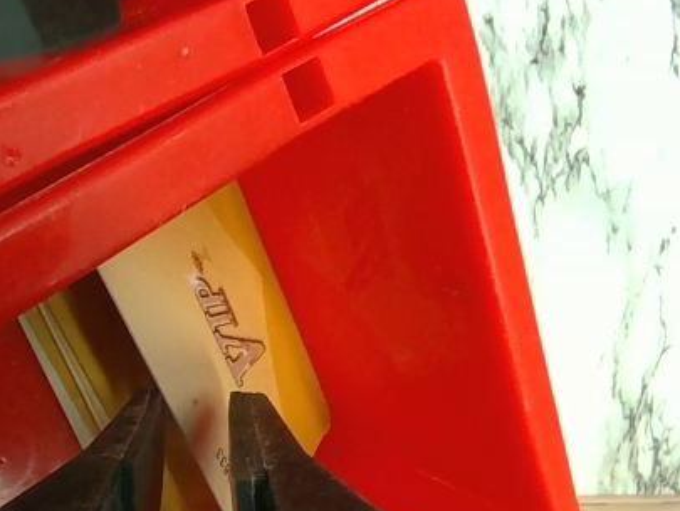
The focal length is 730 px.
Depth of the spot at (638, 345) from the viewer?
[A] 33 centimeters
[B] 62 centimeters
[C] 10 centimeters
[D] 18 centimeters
[A] 33 centimeters
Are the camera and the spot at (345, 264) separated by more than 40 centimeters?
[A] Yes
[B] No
[B] No
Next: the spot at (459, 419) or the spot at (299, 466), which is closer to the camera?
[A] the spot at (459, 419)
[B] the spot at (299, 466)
[B] the spot at (299, 466)
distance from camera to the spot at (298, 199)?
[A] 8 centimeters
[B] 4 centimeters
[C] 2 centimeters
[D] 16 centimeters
[D] 16 centimeters
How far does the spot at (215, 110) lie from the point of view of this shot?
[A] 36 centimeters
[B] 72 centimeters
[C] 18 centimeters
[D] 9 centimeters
[D] 9 centimeters
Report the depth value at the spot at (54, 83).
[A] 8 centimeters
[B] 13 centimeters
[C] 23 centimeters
[A] 8 centimeters
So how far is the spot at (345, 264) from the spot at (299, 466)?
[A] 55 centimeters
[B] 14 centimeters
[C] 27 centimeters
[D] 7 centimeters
[D] 7 centimeters
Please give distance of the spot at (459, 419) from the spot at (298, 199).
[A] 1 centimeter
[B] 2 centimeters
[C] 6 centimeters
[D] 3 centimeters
[C] 6 centimeters
